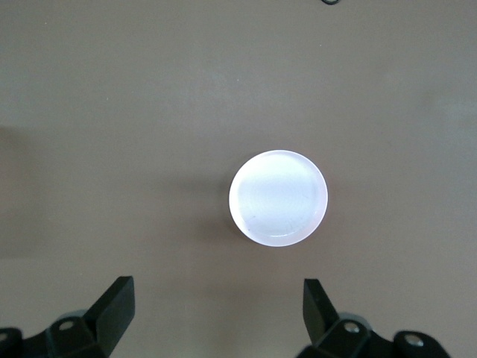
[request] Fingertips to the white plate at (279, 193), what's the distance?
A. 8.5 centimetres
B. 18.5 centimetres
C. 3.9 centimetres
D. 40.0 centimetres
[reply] D
